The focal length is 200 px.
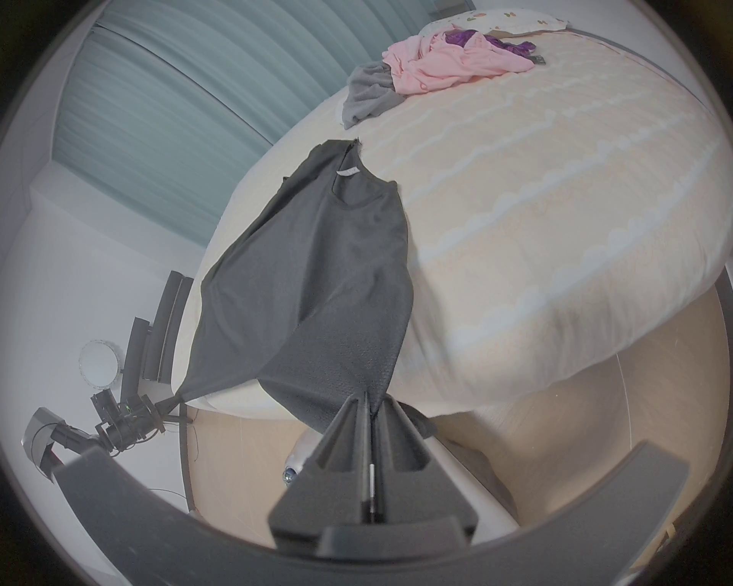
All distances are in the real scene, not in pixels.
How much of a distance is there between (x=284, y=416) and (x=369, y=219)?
0.883 feet

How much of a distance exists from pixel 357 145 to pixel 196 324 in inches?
26.00

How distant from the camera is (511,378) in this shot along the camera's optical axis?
106 mm

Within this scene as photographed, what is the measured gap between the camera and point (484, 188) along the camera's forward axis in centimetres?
14.9

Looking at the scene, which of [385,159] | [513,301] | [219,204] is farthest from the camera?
[219,204]

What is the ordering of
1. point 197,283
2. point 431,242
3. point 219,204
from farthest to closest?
point 219,204 > point 197,283 > point 431,242

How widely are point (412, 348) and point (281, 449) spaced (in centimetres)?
95.2

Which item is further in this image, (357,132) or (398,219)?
(357,132)

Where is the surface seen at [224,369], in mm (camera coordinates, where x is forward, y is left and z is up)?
(282, 242, -130)

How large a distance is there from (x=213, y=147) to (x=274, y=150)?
85.4cm

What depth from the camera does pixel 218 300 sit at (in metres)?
0.413

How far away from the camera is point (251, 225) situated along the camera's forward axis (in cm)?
42.9

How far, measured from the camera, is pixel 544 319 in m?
0.098

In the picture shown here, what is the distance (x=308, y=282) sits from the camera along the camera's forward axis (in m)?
0.221

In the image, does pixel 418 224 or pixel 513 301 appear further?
pixel 418 224

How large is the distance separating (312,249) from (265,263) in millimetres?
144

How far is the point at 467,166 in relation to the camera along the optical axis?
0.167 metres

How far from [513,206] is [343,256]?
170 millimetres

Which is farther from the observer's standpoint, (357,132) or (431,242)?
(357,132)

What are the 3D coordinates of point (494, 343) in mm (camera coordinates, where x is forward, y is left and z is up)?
(113, -84, -33)

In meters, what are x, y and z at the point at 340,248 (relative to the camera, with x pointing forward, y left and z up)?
(0.220, 0.029, 0.051)

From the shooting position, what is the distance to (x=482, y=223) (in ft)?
0.464

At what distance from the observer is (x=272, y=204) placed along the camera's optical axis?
36.9cm
